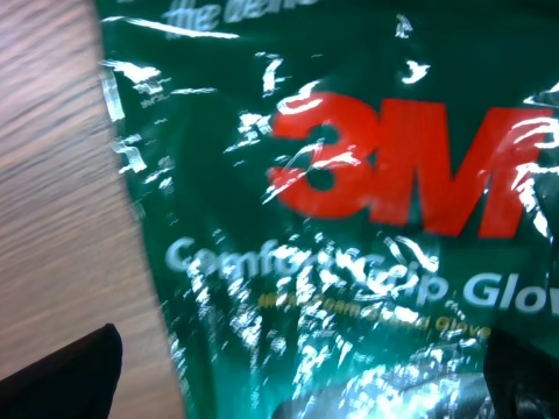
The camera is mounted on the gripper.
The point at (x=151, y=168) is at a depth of 4 inches.
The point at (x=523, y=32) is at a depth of 3 inches.
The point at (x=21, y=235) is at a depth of 5 inches.
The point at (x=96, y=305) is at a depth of 5 inches.
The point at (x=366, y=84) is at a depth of 4 inches.
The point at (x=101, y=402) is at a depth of 3 inches.
